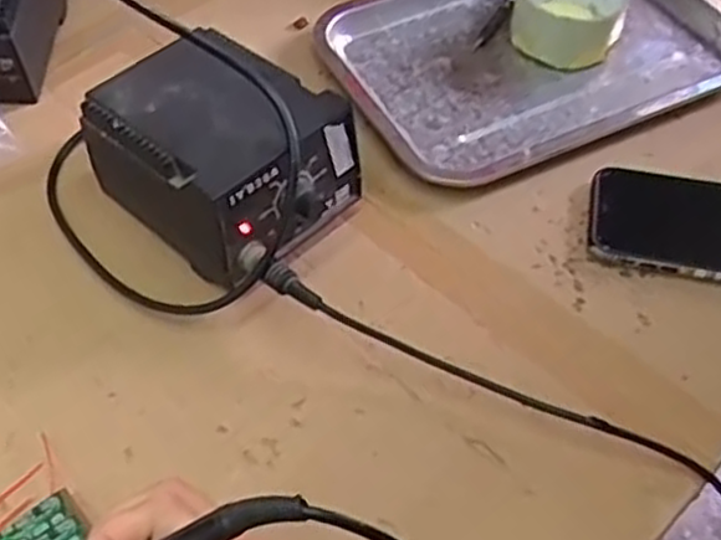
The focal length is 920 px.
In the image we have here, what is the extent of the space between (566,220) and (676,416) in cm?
15.4

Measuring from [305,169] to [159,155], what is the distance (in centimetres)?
8.6

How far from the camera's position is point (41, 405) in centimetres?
52.7

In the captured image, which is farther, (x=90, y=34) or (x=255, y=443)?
(x=90, y=34)

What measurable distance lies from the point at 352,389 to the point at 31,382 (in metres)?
0.19

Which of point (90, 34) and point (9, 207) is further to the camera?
point (90, 34)

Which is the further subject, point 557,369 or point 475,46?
point 475,46

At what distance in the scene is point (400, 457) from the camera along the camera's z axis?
50.8 centimetres

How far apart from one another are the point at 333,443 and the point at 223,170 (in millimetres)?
165

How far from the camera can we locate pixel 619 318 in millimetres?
561

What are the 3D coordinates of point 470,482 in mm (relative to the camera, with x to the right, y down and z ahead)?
(60, 115, 502)

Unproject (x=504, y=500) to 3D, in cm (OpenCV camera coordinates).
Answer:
(7.7, 12.4, 49.6)

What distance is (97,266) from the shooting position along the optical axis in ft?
1.90

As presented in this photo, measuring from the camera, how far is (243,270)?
54.2 cm

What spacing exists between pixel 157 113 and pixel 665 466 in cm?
35.3

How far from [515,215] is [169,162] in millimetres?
232

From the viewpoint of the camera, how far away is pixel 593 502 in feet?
1.60

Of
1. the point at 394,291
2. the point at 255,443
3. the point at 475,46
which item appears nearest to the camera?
the point at 255,443

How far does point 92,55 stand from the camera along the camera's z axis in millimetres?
714

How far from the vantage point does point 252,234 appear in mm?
541

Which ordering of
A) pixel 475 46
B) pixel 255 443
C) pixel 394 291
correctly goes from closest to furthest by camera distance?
pixel 255 443
pixel 394 291
pixel 475 46

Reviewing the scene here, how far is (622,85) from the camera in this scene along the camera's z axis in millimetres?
664

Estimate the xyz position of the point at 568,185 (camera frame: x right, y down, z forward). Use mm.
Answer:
(142, -58, 631)
